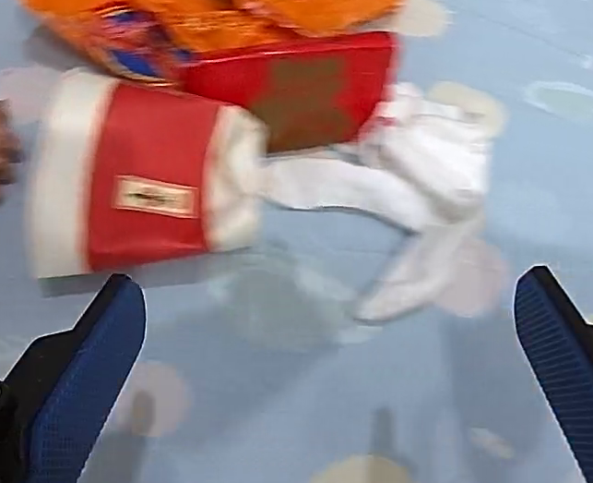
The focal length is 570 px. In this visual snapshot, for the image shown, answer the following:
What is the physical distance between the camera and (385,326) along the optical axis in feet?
0.751

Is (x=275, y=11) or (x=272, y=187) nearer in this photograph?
(x=272, y=187)

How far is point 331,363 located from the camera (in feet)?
0.712

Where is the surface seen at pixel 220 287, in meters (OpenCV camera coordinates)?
(-0.030, 0.019, 0.225)

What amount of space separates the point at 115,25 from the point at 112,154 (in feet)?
0.342

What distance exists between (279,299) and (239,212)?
0.042 meters

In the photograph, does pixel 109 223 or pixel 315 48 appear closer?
pixel 109 223

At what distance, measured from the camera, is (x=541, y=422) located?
0.215 metres

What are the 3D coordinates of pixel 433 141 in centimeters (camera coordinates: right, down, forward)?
(6.6, -4.7, 26.3)

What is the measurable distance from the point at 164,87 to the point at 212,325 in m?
0.110

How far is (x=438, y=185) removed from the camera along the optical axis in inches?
9.91

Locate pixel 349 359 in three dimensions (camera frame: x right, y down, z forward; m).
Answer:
(0.020, 0.047, 0.219)

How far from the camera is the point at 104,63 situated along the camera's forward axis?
24.7 cm

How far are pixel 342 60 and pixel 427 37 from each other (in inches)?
4.98

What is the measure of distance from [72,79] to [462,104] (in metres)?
0.209

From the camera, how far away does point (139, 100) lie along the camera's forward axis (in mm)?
214

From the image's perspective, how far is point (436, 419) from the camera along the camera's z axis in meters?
0.211

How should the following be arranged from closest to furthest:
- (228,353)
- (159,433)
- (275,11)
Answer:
(159,433), (228,353), (275,11)

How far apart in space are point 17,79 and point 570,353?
275 millimetres

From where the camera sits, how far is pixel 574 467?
0.206 metres

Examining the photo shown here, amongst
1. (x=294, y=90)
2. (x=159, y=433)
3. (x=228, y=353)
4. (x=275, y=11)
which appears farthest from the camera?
(x=275, y=11)

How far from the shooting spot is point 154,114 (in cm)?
21.3

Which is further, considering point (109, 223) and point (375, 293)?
point (375, 293)
